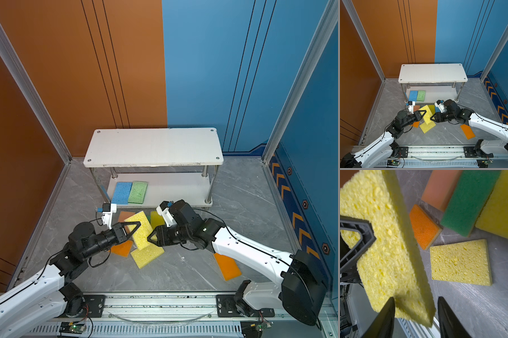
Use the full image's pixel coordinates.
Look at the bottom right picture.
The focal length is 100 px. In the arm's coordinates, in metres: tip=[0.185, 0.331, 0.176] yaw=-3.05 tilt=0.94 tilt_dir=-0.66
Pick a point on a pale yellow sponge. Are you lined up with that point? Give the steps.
Pale yellow sponge: at (383, 225)
Where the gripper would land if lowered straight down: (414, 301)
Error right in the image ≈ 0.000 m
Error up in the image ≈ 0.060 m
Image right, in the arm's axes = (cos(yaw), sin(yaw)) = (cos(-3.05), sin(-3.05)) = (-0.996, -0.091)
Image up, in the arm's axes = (-sin(yaw), cos(yaw)) = (0.091, -0.996)
Move = error right * image right + error up * image up = 0.000 * (-0.996, -0.091) + 0.060 * (0.091, -0.996) = (0.005, -0.060) m
Goal = tip + move = (0.185, 0.331) + (0.005, -0.060) = (0.190, 0.271) m
Length of the move = sqrt(0.005^2 + (-0.060)^2) = 0.060 m
Lined up (within 0.02 m)? 0.060 >= 0.02, so no
